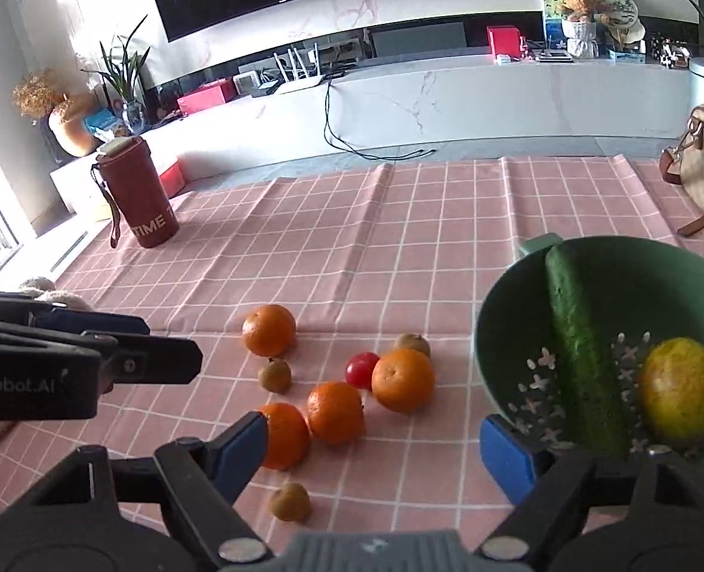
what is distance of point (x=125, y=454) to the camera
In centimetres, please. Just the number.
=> 32.3
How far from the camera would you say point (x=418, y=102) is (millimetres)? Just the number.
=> 1606
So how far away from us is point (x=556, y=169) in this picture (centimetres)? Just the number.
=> 52.6
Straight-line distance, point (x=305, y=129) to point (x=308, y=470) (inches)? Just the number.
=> 66.4
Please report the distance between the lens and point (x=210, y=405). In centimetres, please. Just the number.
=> 34.7
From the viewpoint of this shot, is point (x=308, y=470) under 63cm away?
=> yes
